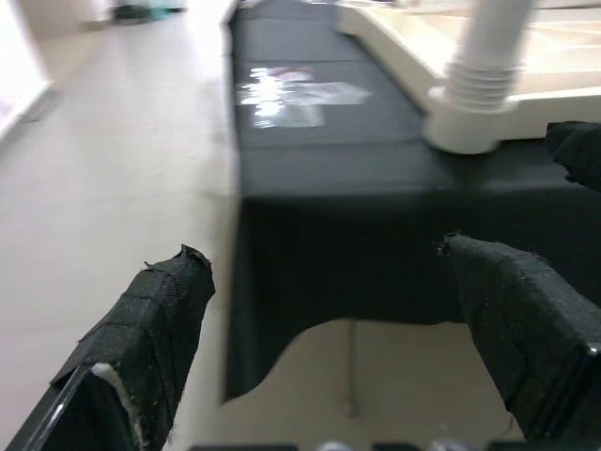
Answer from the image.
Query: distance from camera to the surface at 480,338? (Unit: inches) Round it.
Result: 3
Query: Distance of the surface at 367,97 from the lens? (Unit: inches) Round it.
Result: 14
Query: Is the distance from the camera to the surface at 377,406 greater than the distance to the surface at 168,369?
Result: yes
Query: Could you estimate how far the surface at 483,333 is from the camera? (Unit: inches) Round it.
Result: 3
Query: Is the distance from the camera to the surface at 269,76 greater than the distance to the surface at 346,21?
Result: no
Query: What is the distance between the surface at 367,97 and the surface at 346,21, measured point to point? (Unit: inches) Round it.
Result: 8
